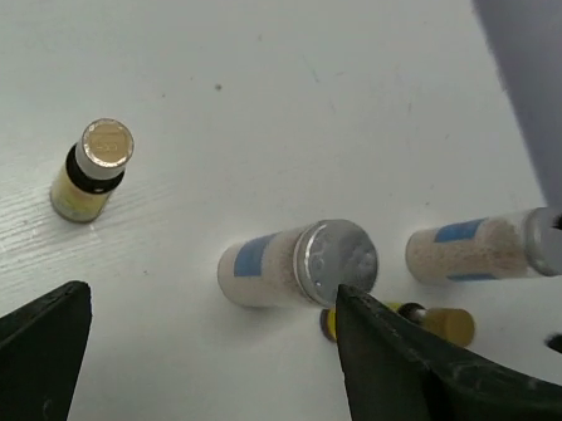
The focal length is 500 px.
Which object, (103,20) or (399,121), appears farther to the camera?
(399,121)

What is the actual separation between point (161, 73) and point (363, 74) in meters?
0.23

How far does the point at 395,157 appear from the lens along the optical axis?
563mm

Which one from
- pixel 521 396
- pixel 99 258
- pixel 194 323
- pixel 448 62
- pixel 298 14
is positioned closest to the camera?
pixel 521 396

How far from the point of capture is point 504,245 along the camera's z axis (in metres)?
0.45

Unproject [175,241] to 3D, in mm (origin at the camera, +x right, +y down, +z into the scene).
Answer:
(-93, 28, 425)

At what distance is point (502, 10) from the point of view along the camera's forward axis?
27.64 inches

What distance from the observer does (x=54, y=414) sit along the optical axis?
114 mm

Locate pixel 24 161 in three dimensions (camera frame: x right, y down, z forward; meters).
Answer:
(-0.204, -0.039, 0.375)

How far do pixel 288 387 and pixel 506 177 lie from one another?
389 millimetres

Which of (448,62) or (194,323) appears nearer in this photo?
(194,323)

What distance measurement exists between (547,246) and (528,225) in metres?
0.02

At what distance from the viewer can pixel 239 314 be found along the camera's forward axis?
44.3 centimetres

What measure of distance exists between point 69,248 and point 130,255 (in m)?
0.05

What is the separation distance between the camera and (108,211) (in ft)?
1.31

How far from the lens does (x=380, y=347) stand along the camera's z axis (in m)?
0.10

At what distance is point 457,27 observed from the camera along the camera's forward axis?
64.7 centimetres

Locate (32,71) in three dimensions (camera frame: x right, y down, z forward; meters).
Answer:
(-0.204, -0.115, 0.389)

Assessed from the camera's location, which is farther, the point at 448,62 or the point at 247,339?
the point at 448,62

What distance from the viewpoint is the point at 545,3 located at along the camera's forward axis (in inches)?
26.02

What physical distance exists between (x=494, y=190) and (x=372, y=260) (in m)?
0.36

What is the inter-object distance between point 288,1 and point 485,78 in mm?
285

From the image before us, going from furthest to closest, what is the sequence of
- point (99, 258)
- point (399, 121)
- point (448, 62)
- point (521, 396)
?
1. point (448, 62)
2. point (399, 121)
3. point (99, 258)
4. point (521, 396)
